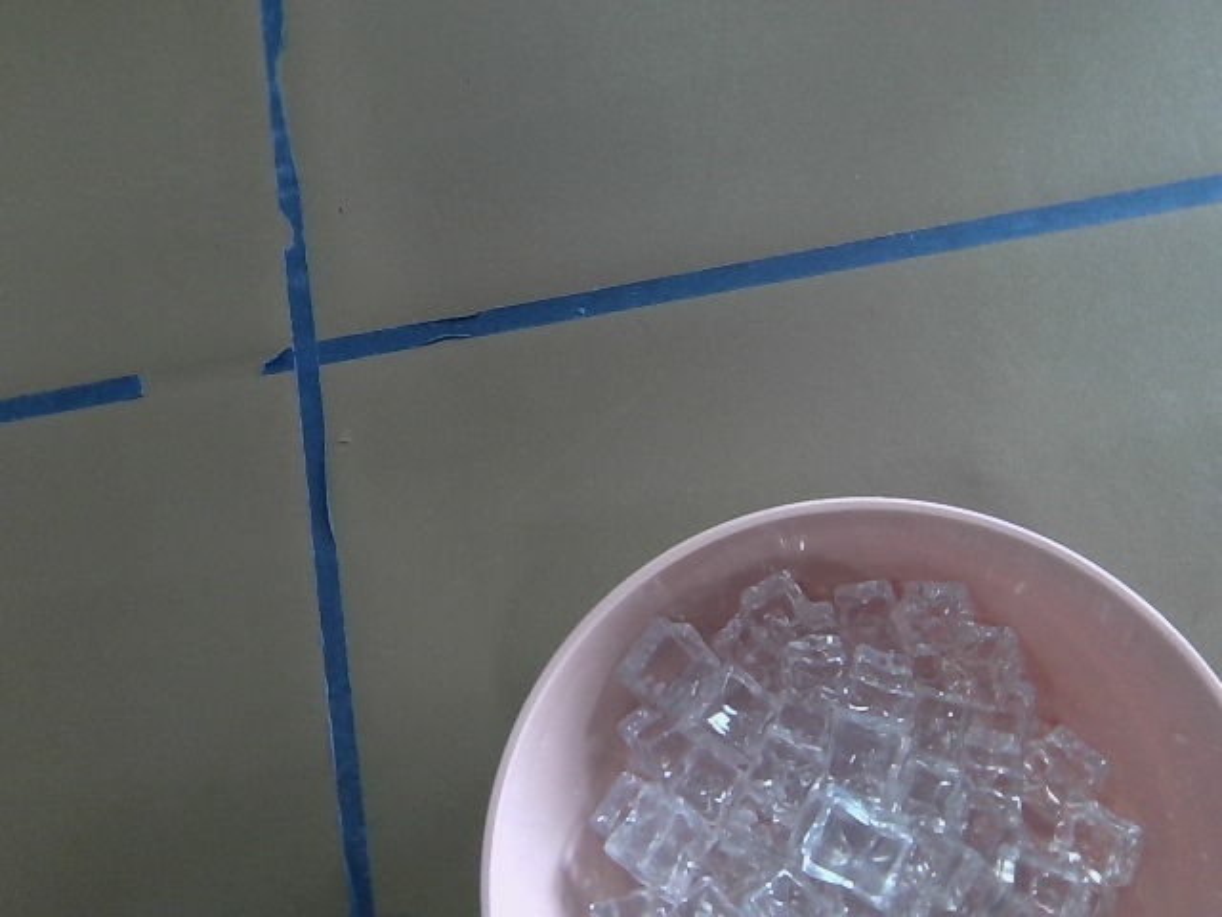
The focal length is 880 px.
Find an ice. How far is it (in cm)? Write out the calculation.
Position in the image: (1093, 835)
Opposite edges: (1083, 869), (1115, 816)
Size in pixels = sqrt((1115 - 1083)^2 + (869 - 816)^2) = 62 px
Physical size ≈ 1.8 cm
Depth = focal length * physical size / size in pixels = 880 * 1.8 / 62 = 25.5 cm
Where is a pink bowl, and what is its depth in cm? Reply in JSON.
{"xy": [1117, 677], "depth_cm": 24.9}
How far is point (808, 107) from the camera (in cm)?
34.7
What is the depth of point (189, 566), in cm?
35.8
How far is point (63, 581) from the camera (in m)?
0.36
